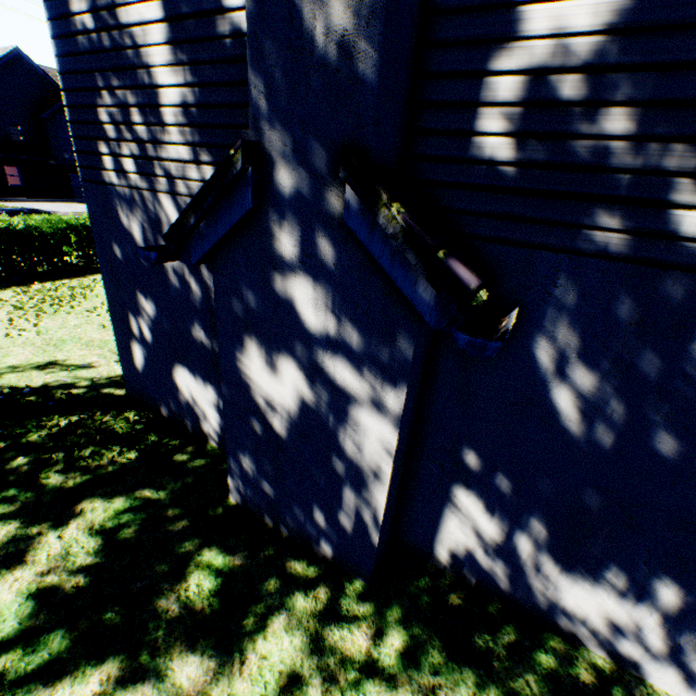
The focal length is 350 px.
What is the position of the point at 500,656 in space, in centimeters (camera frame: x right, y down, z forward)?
(141, 285, 322)

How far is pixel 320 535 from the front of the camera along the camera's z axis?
12.5 feet

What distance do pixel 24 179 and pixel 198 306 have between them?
1583 inches

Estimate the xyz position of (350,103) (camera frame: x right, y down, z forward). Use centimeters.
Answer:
(2, -150, 214)

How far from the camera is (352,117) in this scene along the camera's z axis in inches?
85.0

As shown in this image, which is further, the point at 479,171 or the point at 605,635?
the point at 605,635

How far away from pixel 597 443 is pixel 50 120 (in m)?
44.3

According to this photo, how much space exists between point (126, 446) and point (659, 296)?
6266 mm

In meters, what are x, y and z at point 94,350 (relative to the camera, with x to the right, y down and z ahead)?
(-5.58, 0.06, 7.65)

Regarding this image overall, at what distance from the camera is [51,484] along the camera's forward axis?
446 cm

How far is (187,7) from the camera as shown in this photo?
310cm

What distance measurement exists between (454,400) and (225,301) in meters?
2.30

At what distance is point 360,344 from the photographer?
2699 millimetres

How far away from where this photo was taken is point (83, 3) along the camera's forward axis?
144 inches

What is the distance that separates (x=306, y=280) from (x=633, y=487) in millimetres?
2977

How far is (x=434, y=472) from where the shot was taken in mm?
3512

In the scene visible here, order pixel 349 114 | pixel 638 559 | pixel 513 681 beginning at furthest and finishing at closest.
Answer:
pixel 513 681, pixel 638 559, pixel 349 114

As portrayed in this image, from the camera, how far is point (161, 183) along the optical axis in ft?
13.1

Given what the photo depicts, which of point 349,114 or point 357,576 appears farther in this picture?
point 357,576

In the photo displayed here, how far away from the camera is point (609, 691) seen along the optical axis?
3.05 m

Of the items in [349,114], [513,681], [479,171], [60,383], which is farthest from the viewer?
[60,383]

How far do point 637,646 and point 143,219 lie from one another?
6.80m
